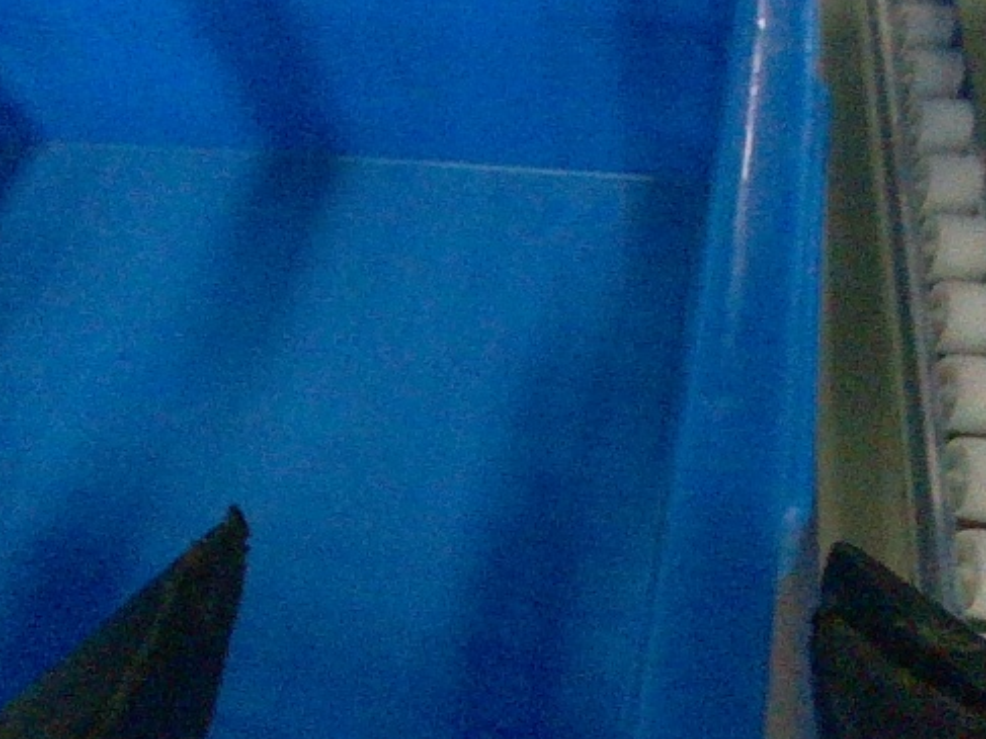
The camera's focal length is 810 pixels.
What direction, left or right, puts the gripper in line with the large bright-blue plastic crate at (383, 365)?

left

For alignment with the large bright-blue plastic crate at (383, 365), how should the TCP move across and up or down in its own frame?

0.033 m left, then 0.088 m down

